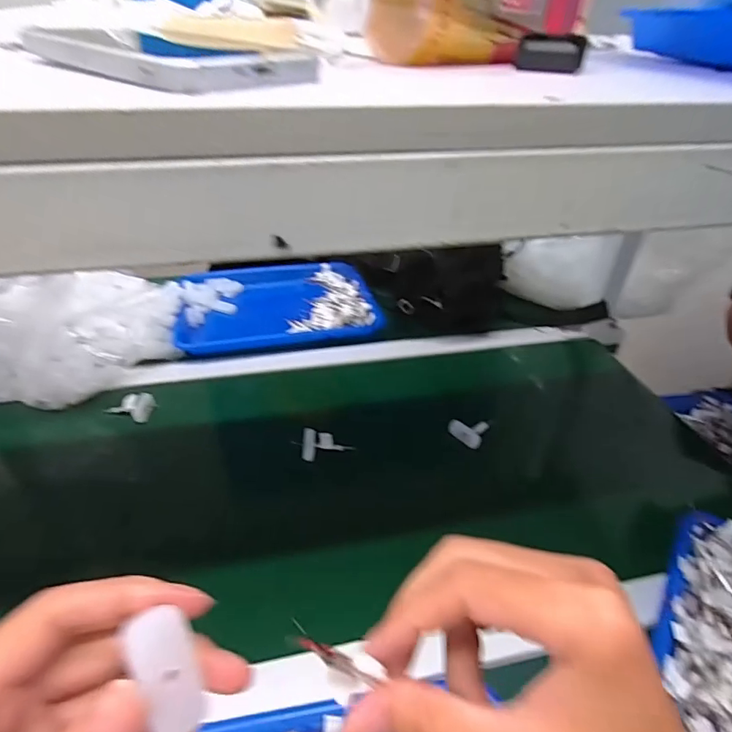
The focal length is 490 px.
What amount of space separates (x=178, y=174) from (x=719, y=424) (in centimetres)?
84.5

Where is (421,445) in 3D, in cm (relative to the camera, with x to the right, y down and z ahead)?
(8.7, 12.5, 77.4)

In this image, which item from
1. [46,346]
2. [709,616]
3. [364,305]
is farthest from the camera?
[364,305]

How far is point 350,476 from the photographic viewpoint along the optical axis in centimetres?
71.7

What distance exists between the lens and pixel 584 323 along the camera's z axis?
0.78 m

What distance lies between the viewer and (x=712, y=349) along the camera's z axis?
0.84 metres

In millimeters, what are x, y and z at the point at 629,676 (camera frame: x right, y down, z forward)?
(85, 101, 160)

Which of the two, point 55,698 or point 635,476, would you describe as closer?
point 55,698

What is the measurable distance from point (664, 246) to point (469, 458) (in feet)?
1.39

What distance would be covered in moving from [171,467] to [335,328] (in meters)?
0.36

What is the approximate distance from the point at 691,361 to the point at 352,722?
93.7cm

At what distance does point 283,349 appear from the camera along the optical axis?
29.65 inches

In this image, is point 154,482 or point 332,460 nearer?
point 332,460

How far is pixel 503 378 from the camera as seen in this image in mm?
836

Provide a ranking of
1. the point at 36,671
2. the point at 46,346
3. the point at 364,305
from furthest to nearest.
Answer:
the point at 364,305 → the point at 46,346 → the point at 36,671

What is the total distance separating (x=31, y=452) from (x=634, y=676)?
78.6 centimetres

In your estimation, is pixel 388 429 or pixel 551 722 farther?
pixel 388 429

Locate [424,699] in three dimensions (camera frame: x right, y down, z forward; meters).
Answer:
(0.020, 0.117, 0.173)

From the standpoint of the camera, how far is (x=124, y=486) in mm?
801

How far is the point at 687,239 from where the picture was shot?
0.67 meters

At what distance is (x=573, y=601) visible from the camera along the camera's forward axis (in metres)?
0.16

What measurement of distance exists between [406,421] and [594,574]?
0.57 metres

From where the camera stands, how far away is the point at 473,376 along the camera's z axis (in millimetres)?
795
